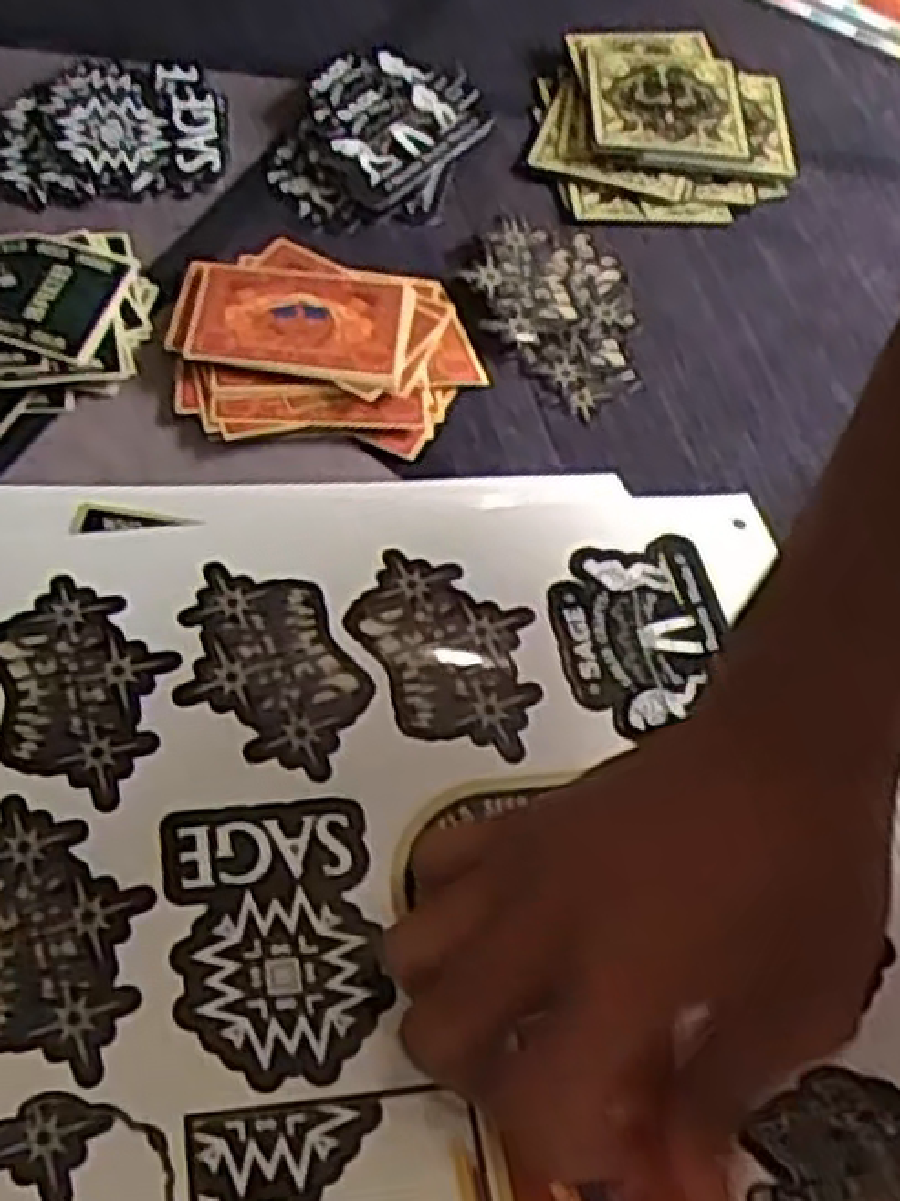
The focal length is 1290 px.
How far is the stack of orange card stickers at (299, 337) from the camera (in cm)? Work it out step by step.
Opposite edges: (163, 339), (487, 373)
Actual size ≈ 12.4 cm
Size in the image = √((487 − 163)² + (373 − 339)²) = 326 px
Depth = focal length × actual size ÷ size in the image = 1290 × 12.4 ÷ 326 = 49.1 cm
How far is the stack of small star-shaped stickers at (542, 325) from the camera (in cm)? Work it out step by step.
Opposite edges: (480, 234), (636, 384)
Actual size ≈ 8.6 cm
Size in the image = √((636 − 480)² + (384 − 234)²) = 216 px
Depth = focal length × actual size ÷ size in the image = 1290 × 8.6 ÷ 216 = 51.4 cm
